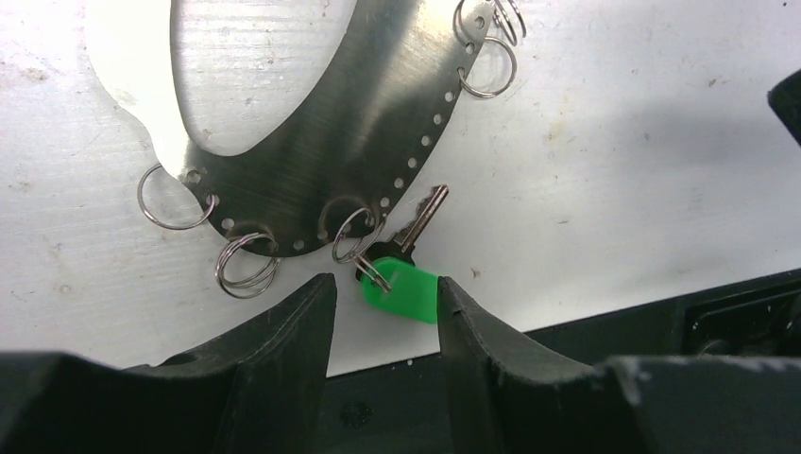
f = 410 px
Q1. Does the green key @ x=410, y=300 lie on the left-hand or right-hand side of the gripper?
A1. right

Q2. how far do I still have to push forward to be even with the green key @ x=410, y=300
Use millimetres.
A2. 8

